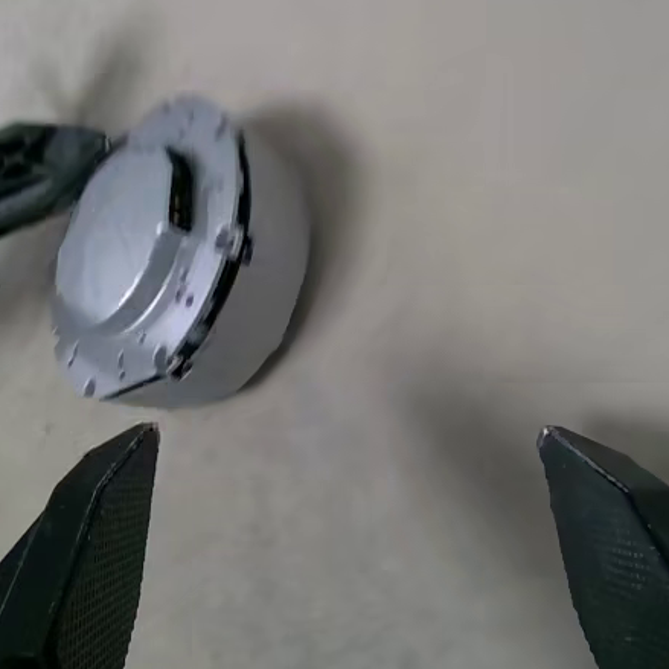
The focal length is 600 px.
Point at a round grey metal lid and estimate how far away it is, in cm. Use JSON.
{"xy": [153, 236], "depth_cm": 13.8}
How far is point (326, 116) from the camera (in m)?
0.17
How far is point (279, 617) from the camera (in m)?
0.15
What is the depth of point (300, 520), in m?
0.15
